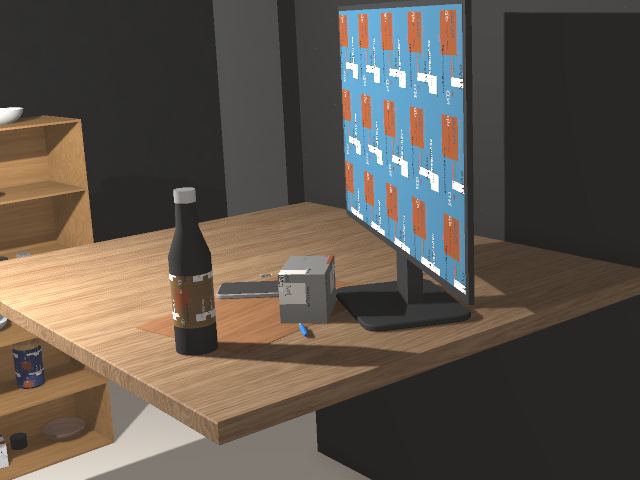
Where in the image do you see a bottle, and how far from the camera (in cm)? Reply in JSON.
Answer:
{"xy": [191, 280], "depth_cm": 131.0}

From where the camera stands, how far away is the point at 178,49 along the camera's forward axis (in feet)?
14.476

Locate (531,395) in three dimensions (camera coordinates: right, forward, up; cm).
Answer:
(42.6, 192.0, -31.3)

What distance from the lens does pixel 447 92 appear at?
120.0 cm

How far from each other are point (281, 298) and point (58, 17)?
294.5 cm

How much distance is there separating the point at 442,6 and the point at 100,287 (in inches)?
33.19

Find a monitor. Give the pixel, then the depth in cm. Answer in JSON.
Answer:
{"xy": [410, 155], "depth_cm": 137.1}

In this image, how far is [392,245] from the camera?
150.6 centimetres

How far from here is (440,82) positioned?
1.221 meters

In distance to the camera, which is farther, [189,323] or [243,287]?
[243,287]

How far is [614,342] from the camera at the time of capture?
5.694 ft

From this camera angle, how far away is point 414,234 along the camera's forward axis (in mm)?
1388

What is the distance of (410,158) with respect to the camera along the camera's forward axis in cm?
137.2

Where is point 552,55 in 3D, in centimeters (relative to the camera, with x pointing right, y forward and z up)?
(42.2, 173.1, 33.5)

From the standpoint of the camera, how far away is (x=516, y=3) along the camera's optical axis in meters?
1.774

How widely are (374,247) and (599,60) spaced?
1.827 feet

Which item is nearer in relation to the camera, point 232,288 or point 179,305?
point 179,305

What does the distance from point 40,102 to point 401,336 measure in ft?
9.905

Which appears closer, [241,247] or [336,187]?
[241,247]
